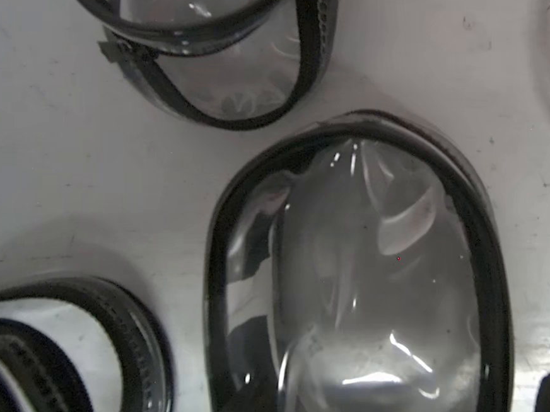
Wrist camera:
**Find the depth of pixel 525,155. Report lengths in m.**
0.115 m

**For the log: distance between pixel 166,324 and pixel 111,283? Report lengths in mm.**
22 mm

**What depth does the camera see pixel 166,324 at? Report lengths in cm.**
16.6 cm

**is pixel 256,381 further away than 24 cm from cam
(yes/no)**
no

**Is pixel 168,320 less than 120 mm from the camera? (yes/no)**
no

